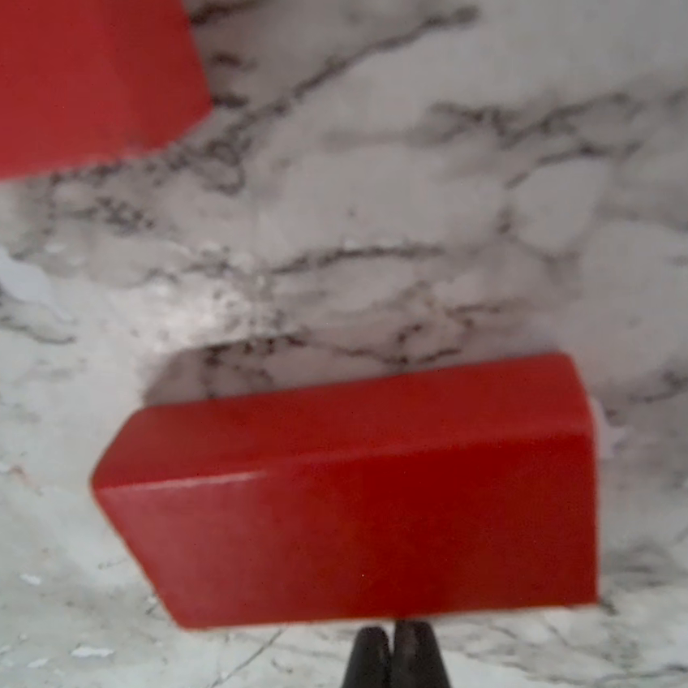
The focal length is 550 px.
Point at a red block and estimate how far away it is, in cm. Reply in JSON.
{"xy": [335, 480], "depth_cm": 6.4}
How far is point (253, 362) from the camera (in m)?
0.073
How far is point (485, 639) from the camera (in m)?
0.103
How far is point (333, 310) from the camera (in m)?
0.067
